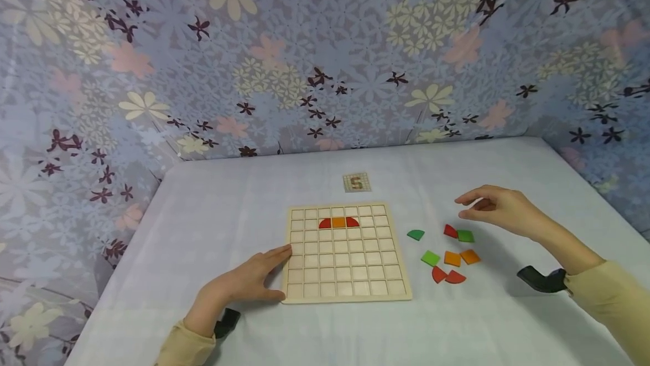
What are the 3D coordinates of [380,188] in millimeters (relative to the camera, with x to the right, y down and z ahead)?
(129, 13, 633)

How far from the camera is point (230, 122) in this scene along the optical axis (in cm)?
63.2

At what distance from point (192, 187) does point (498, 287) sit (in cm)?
70.3

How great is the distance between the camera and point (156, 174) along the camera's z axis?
693 mm

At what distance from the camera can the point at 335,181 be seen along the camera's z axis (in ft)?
2.183

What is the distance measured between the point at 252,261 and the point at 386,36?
470mm

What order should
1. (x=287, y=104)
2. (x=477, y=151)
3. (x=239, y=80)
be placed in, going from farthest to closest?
(x=477, y=151), (x=287, y=104), (x=239, y=80)

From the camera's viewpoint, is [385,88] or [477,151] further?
[477,151]

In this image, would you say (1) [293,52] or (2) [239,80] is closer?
(1) [293,52]

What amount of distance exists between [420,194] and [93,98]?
2.300ft

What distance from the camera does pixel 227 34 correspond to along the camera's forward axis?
44.9cm

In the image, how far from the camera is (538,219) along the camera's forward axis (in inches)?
15.28

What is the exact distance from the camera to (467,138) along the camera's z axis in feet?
2.396

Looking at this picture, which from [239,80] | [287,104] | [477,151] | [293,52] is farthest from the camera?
[477,151]

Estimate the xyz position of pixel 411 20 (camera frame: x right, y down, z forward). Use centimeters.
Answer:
(13.6, -28.1, 42.1)

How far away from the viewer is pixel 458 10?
438 millimetres

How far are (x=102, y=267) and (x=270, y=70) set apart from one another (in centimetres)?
56.3

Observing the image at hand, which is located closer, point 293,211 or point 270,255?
point 270,255

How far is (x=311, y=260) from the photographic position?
0.514 meters

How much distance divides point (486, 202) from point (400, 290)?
223 millimetres

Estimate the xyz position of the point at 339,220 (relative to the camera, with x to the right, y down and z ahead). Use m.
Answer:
(0.030, 0.090, 0.573)

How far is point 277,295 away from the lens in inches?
17.77

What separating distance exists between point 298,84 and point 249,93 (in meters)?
0.110
